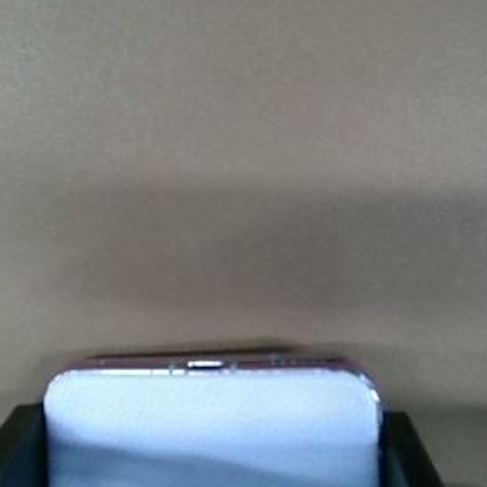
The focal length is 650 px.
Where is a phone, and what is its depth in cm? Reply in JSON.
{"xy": [215, 476], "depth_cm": 13.8}
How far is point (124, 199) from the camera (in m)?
0.156
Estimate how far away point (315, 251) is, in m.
0.163
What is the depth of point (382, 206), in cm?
16.4
